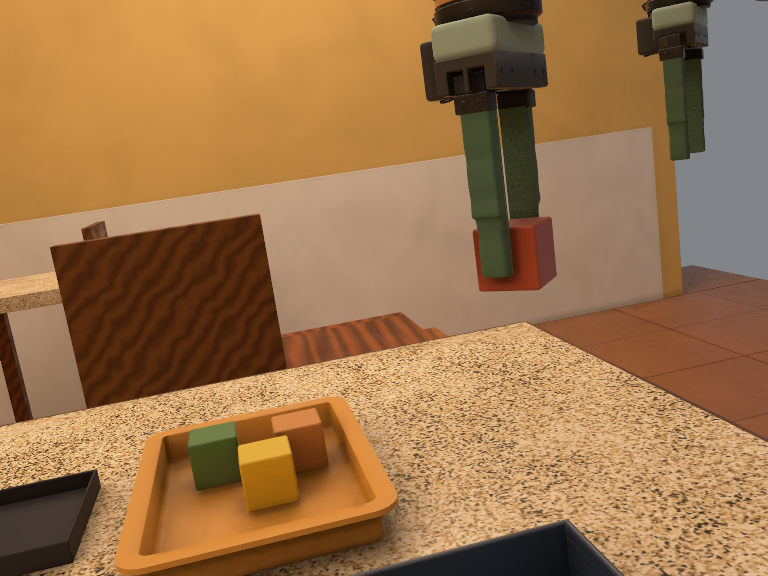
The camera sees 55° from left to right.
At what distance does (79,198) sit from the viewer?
124.82 inches

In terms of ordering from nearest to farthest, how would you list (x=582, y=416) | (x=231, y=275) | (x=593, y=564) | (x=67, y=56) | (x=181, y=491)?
(x=593, y=564), (x=181, y=491), (x=582, y=416), (x=231, y=275), (x=67, y=56)

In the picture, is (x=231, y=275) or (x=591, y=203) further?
(x=591, y=203)

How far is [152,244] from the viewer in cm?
142.4

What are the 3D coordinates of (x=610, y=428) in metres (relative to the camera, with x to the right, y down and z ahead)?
(0.191, 0.118, 0.616)

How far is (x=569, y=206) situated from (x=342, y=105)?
124.5 centimetres

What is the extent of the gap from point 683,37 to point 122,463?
2.301 feet

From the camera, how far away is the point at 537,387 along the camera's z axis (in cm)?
73.6

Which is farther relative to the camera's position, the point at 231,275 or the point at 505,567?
the point at 231,275

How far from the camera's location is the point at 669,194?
149.39 inches

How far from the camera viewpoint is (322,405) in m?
0.691

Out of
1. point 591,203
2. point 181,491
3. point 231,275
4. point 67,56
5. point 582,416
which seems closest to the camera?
point 181,491

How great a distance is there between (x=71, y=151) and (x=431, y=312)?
70.42 inches

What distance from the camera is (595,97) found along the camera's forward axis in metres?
3.621

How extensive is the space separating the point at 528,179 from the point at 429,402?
329 mm

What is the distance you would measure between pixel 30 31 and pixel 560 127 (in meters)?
2.422

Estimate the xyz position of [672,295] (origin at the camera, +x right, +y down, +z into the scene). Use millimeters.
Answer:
(1537, 40, 3892)

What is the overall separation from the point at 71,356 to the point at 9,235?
0.586 metres

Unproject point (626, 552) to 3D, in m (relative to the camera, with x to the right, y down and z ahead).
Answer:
(0.146, 0.159, 0.440)

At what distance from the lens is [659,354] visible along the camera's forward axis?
3018mm

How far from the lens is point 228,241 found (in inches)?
57.30

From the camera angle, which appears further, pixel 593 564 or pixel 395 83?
pixel 395 83

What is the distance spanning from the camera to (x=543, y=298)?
12.218 feet
